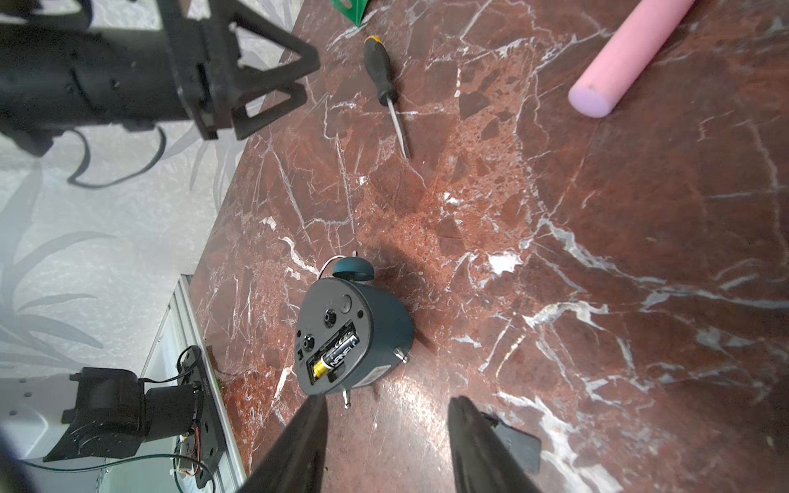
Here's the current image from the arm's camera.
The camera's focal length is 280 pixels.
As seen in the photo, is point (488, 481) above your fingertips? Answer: No.
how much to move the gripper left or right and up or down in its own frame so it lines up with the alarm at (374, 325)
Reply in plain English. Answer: The in-plane displacement from the gripper axis to the alarm at (374, 325) amounts to 0.8 cm left and 3.9 cm down.
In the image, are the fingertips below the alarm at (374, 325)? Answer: Yes.
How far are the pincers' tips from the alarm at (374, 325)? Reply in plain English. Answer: The fingertips are 9.2 cm from the alarm at (374, 325).
